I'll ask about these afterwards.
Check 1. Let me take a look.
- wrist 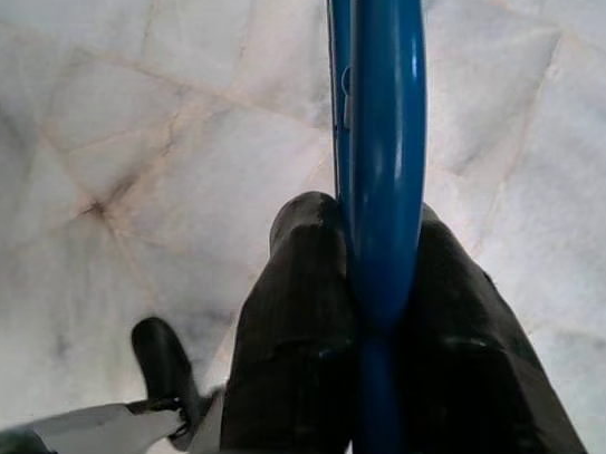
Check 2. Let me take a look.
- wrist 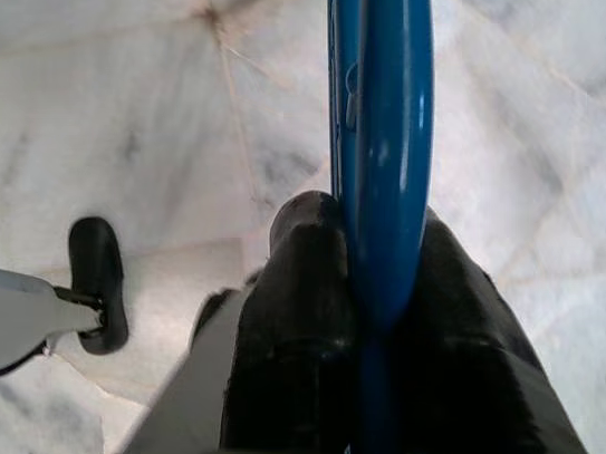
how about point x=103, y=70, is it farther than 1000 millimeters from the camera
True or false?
False.
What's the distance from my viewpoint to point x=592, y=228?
Roughly 656 millimeters.
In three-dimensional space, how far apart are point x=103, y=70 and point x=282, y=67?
It's about 256 millimeters.
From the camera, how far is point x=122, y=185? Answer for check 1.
Maybe 657 millimeters.
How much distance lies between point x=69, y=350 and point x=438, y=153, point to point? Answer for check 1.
Roughly 614 millimeters in a straight line.
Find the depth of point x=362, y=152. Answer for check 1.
That's 61 millimeters.
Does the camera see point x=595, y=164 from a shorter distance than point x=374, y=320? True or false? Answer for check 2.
False.
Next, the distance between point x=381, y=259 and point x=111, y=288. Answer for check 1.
663 millimeters
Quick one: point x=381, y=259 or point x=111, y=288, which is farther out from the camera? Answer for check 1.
Point x=111, y=288 is deeper.
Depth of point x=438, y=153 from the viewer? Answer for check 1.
About 667 millimeters from the camera.
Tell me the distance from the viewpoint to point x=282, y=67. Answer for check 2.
630 millimeters from the camera.
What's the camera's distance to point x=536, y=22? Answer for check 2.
Maybe 645 millimeters.
